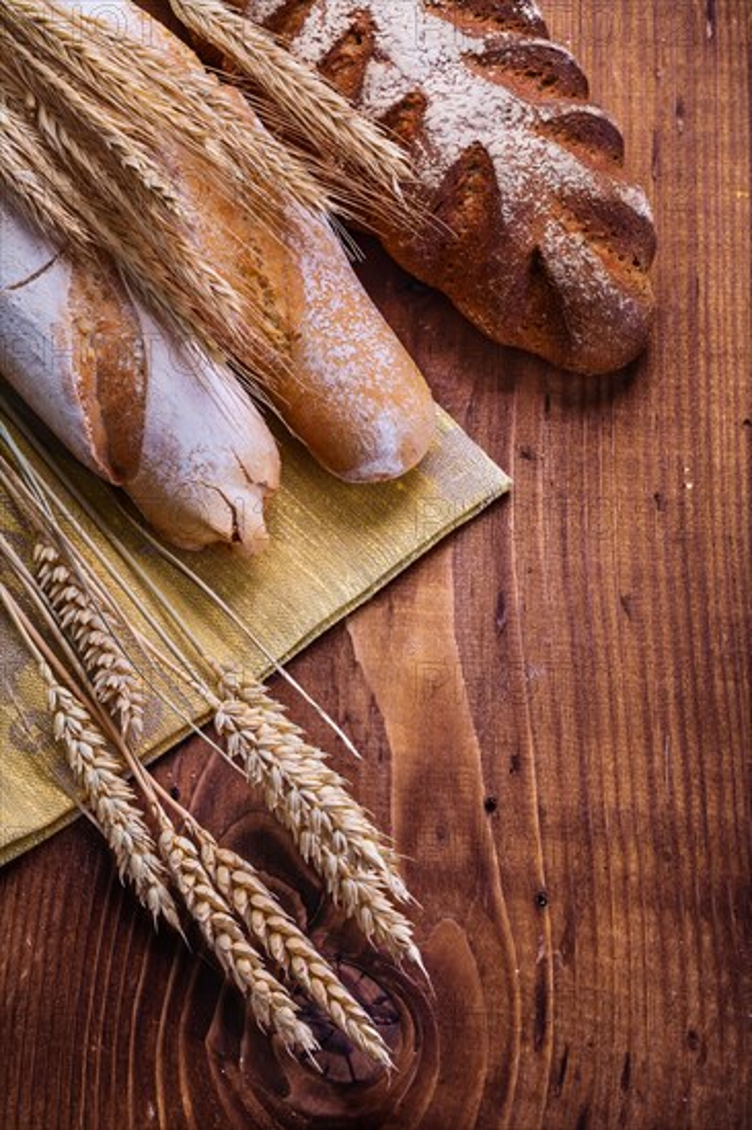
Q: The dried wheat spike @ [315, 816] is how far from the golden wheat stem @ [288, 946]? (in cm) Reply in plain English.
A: Approximately 3.4cm.
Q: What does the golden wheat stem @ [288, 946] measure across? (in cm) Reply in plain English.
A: Best guess: 1.0cm.
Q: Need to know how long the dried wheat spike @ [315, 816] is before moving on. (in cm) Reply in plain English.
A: Around 8.7cm, longest side.
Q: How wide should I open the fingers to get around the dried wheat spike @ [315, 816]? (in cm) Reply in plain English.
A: About 1.7cm across.
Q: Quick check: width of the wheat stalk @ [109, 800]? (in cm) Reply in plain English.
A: I'd put it at 1.3cm.
